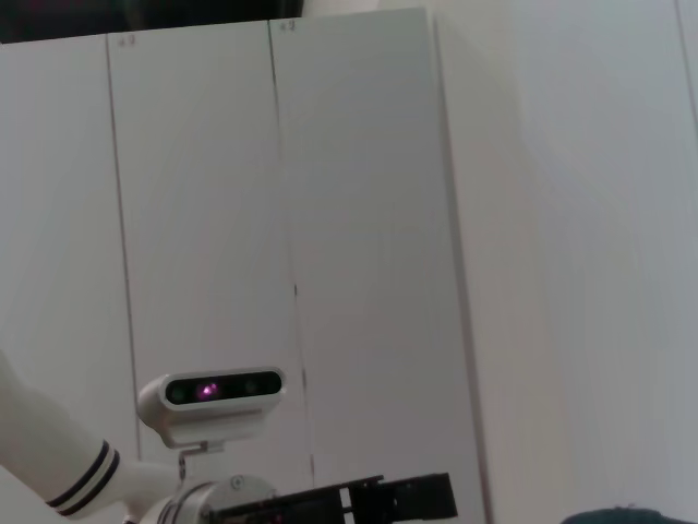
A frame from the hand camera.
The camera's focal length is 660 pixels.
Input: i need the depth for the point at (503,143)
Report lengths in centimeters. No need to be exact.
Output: 107cm
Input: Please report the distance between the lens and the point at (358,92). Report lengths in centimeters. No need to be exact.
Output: 140cm
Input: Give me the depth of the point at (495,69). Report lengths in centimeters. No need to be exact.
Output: 106cm
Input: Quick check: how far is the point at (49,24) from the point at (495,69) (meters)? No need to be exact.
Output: 3.83m
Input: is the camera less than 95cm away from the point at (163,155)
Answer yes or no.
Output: no
